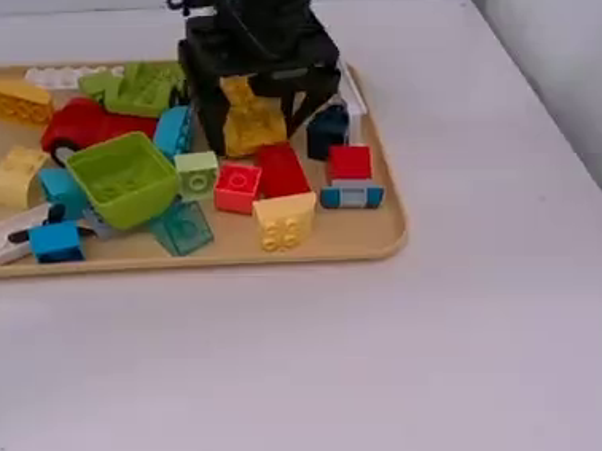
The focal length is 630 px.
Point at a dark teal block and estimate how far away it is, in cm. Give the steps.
Position in the image: (180, 231)
Opposite edges: (162, 246), (203, 213)
Span in the image = sqrt((203 - 162)**2 + (246 - 213)**2) = 53 px
Real span ~ 4.0 cm
Depth = focal length * real span / span in the image = 630 * 4.0 / 53 = 47.5 cm
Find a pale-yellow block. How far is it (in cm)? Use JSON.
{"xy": [284, 220], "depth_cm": 45.0}
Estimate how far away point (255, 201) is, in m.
0.48
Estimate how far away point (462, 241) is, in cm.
48.4
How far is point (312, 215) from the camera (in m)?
0.49
